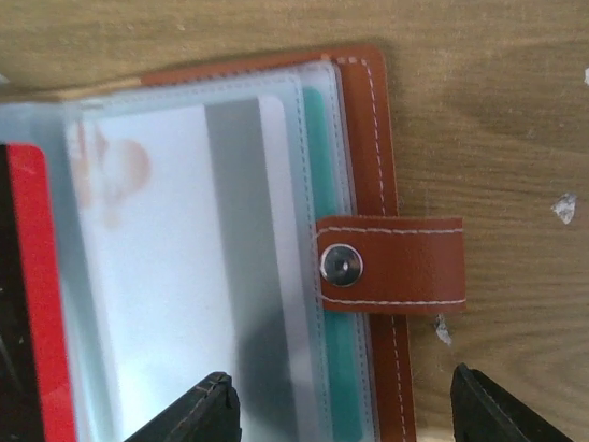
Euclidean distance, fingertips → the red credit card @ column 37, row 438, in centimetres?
7.6 centimeters.

